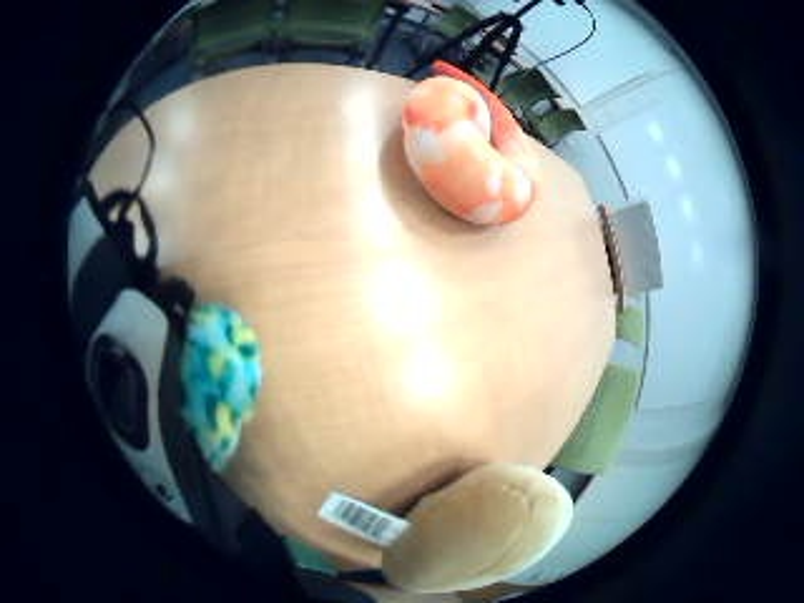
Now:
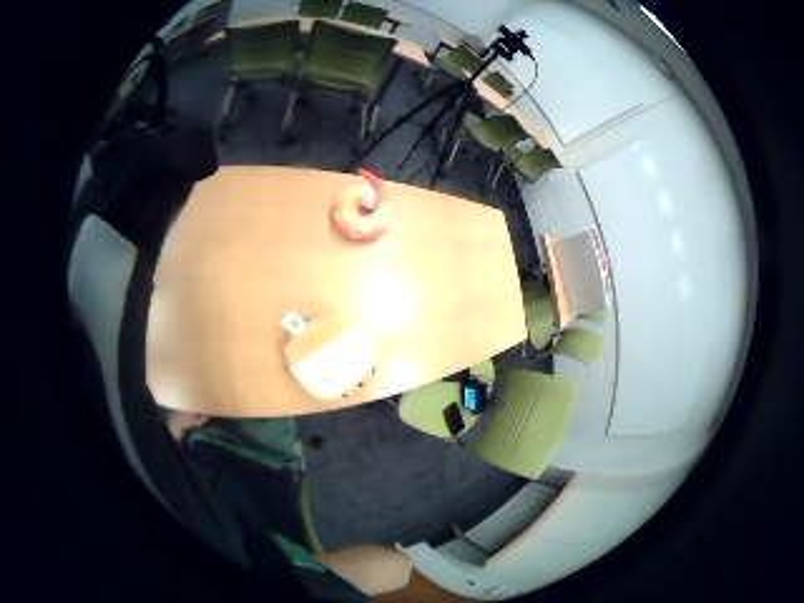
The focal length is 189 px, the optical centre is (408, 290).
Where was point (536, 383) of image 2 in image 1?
[602, 380]
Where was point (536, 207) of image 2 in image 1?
hidden
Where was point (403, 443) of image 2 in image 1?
hidden
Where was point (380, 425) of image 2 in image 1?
hidden
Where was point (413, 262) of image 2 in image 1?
[555, 260]
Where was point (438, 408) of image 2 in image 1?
hidden
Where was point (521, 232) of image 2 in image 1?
hidden
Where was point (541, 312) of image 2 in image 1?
hidden
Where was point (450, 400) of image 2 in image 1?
hidden
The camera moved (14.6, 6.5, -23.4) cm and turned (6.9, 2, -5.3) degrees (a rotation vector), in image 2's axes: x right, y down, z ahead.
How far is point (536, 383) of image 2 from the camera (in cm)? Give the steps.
In image 1: (602, 380)
Lens distortion: too large to triangulate
Depth by eye ≈ 73.4 cm
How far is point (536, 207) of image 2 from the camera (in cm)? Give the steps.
In image 1: hidden, so can't triangulate
Depth by eye ≈ 230.3 cm
